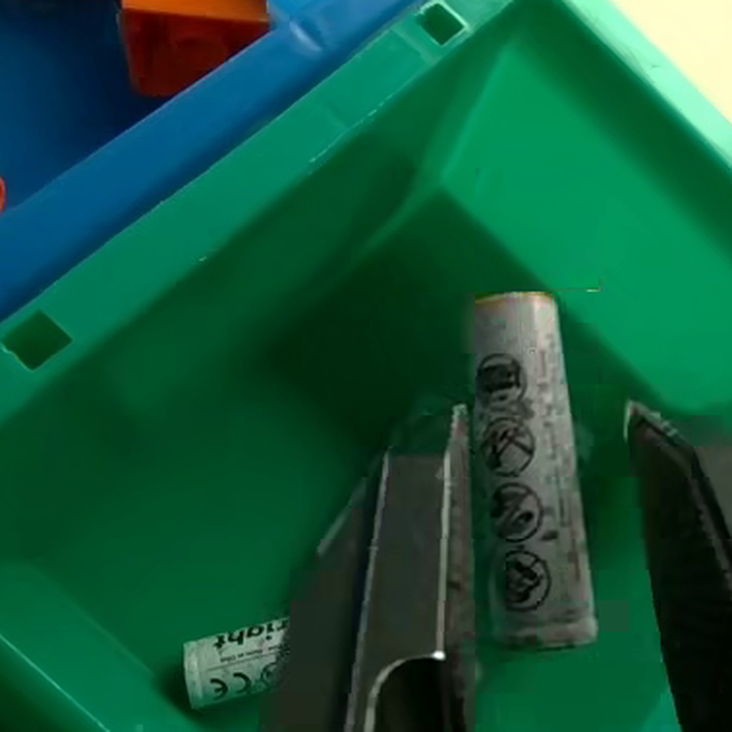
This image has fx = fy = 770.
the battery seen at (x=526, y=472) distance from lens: 13 cm
